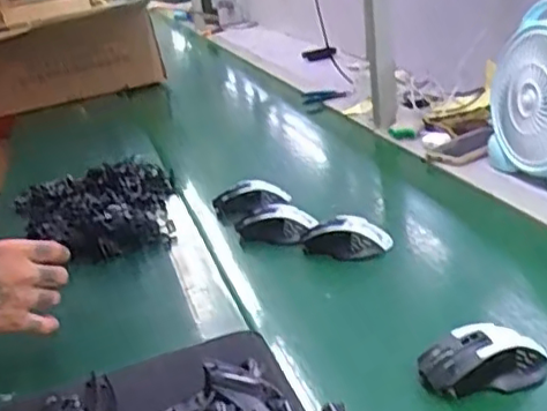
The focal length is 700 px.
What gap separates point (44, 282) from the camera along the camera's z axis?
27.95 inches

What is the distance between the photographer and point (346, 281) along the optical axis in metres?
0.925

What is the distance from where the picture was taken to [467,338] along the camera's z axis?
620 mm

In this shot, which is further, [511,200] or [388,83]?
[388,83]

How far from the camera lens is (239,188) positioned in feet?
3.662

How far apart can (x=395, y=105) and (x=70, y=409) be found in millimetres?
961

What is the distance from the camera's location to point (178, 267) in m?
0.929

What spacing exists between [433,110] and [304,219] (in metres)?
0.614

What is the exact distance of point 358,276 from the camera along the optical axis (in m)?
0.916

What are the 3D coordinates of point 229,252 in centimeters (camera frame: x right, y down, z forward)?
(-6.2, 6.6, 99.6)

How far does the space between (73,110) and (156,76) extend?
0.271 metres

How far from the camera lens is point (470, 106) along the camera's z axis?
149.6cm

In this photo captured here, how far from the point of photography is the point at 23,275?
0.687 m

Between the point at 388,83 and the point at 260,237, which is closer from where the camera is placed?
the point at 260,237

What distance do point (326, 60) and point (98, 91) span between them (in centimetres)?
73.4

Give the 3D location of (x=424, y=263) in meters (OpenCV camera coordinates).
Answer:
(0.199, 0.077, 0.919)

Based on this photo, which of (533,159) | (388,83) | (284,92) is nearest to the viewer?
(533,159)

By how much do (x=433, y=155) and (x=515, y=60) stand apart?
233 millimetres

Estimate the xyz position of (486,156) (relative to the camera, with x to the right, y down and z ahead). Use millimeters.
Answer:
(359, -83, 1168)

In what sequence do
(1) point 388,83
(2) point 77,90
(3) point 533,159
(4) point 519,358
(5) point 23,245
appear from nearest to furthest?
(4) point 519,358 < (5) point 23,245 < (3) point 533,159 < (1) point 388,83 < (2) point 77,90

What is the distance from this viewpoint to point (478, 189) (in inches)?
45.03

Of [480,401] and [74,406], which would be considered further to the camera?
[480,401]

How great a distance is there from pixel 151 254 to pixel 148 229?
49 millimetres
